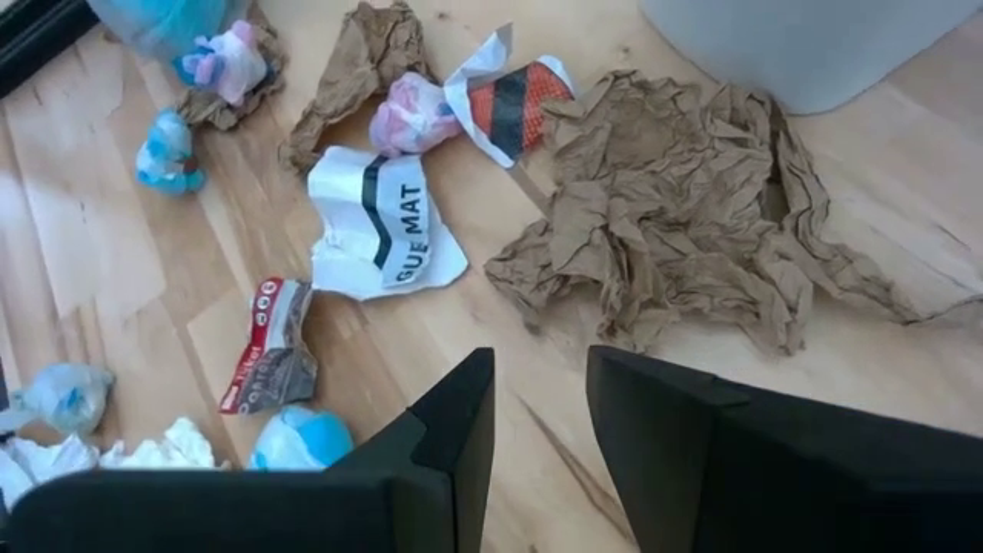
the large flat brown paper seen at x=676, y=217 ahead of fingertips along the tool axis (mm) ... 151
the large flat brown paper seen at x=676, y=217 left-right offset relative to the gripper (mm) ... right by 82
